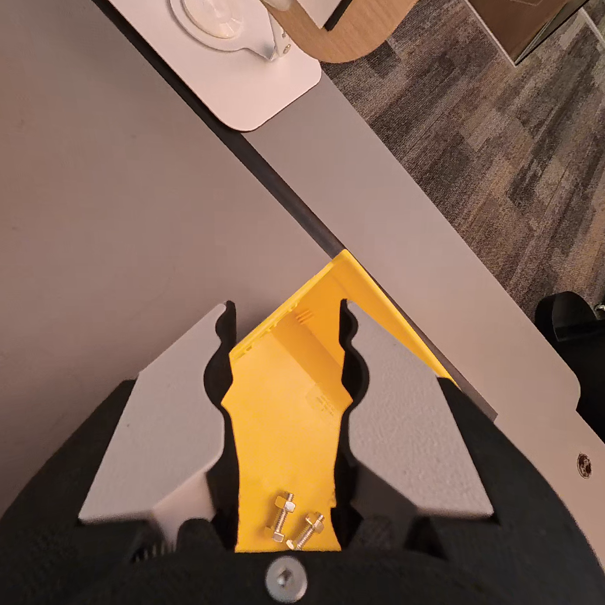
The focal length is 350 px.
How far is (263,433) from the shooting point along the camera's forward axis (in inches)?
11.70

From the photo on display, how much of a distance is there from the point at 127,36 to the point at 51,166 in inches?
6.17

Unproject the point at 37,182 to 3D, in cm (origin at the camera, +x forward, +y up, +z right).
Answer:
(27.9, 9.1, -20.7)

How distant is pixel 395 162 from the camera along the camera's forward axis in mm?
465

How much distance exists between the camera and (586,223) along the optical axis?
2.114 m

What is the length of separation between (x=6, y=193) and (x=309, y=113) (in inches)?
12.11

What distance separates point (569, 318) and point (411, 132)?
1.151 meters

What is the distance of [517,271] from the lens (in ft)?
5.644

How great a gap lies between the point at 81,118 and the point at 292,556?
0.371 m

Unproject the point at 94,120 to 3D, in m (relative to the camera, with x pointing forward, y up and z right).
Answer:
(0.312, 0.153, -0.179)

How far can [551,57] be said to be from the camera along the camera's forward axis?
2473mm

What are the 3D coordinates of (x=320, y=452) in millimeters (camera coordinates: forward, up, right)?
(315, -141, 17)

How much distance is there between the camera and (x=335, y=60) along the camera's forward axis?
264 mm

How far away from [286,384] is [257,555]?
27.3 centimetres

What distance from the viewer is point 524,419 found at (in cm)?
45.0

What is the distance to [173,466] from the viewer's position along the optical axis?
0.220ft

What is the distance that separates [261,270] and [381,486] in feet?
0.958

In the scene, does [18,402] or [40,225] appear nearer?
[18,402]

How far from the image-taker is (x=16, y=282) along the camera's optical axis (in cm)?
25.3
